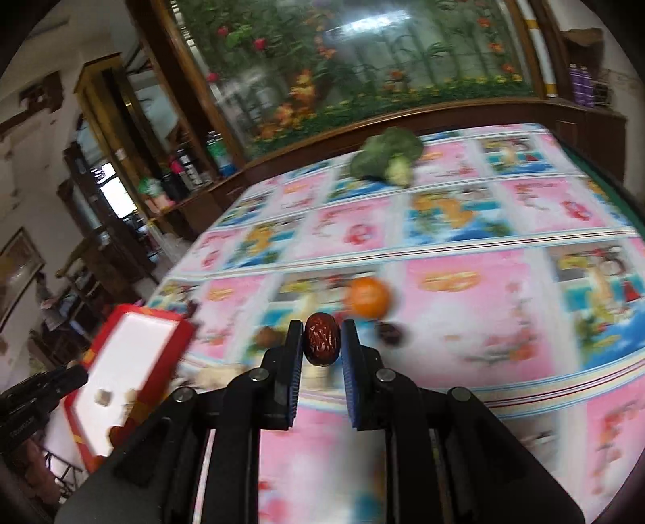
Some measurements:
**the depth at the spot at pixel (134, 224), in m?**
~3.18 m

**I wonder if the spot at pixel (229, 156) is further away from the camera than the spot at pixel (188, 247). Yes or no?**
no

**If I'm looking through this camera, how far away is the spot at pixel (201, 77), in m?**
~1.06 m

**What's the distance from my viewpoint to the spot at pixel (199, 129), in m?**
~1.35 m

**Can you tell how far the spot at pixel (448, 357) is from the camera, in m?**
~0.15 m

**If I'm looking through this camera, how far away is the spot at pixel (245, 229), in m?**
~0.48 m

